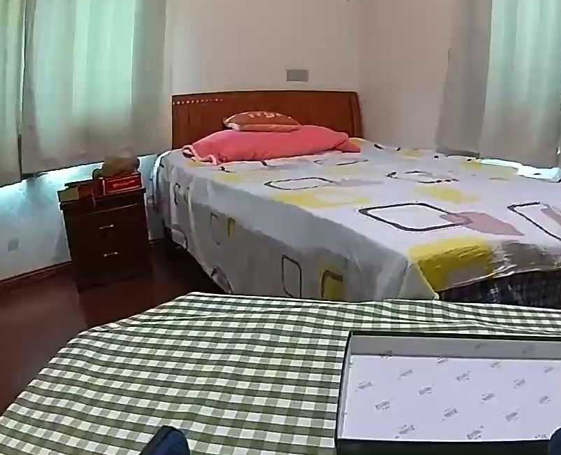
Identify the one closer to the camera: pixel (165, 174) or pixel (374, 392).

pixel (374, 392)

How far away from the viewer does pixel (54, 14) sit?

about 6.5 ft

How much farther from the viewer is pixel (259, 97) than pixel (540, 139)?

about 3.4 ft

So is pixel (549, 128) further from the camera than 11 ft, would you say? (yes/no)

no

Determine whether pixel (262, 444) is positioned at a distance of less than 3 ft from the camera. (yes/no)

yes

how far pixel (549, 128) from pixel (374, 392)

about 6.1 ft

Pixel (165, 174) is how far from pixel (540, 139)?

about 6.3 ft

